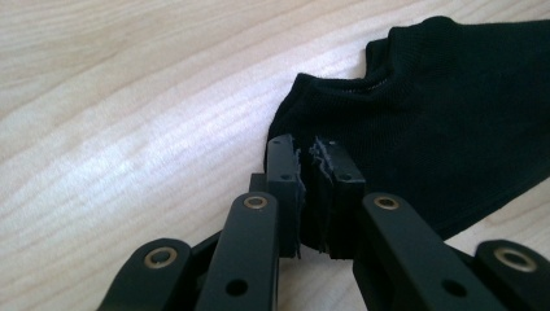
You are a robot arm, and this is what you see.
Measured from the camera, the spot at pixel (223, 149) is 11.1 centimetres away.
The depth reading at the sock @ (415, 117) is 10.9 centimetres.
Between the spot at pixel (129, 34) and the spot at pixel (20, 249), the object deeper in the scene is the spot at pixel (129, 34).
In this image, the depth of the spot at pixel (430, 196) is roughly 10.3 centimetres.
